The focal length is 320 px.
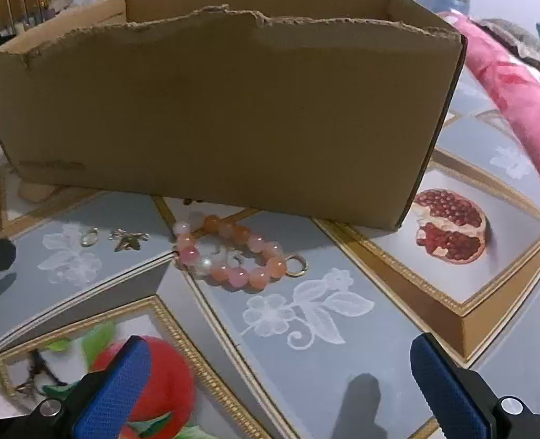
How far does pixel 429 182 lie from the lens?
197mm

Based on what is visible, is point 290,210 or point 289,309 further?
point 290,210

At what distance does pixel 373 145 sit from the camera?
13.5cm

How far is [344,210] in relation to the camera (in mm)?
167

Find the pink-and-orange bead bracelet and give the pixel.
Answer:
(228, 255)

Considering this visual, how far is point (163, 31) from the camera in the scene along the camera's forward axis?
0.111m

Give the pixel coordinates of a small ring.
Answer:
(88, 237)

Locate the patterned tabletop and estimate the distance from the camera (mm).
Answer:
[326, 352], 123 mm

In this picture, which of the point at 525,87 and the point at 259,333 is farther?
the point at 525,87

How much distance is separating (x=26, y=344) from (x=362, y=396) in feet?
0.535

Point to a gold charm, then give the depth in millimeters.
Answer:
(127,239), 166 millimeters

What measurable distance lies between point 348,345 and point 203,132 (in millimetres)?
116

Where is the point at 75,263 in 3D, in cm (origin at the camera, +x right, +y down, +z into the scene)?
(-10.8, 2.2, 15.4)

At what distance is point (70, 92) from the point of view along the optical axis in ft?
0.458

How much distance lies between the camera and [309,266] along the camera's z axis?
0.154 m

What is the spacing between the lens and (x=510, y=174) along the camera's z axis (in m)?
0.188

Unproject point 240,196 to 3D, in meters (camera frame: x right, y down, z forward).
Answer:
(-0.016, -0.013, 0.175)

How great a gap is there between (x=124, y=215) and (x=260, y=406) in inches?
5.16

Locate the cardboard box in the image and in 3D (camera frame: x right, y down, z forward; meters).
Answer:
(215, 115), at (-0.025, -0.047, 0.140)

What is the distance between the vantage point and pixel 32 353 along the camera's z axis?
118 mm

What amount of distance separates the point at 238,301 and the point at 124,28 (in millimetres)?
132

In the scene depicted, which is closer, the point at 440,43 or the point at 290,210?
the point at 440,43
